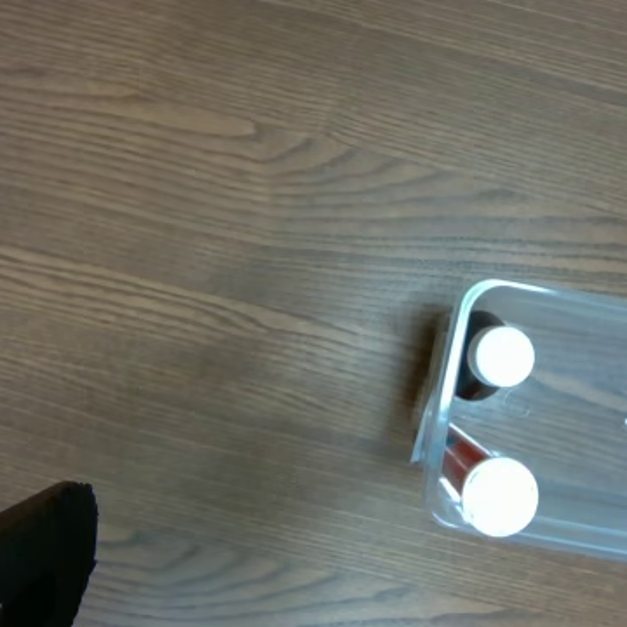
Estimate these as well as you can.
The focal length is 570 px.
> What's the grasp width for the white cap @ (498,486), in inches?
1.3 in
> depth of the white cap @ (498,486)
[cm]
24.6 cm
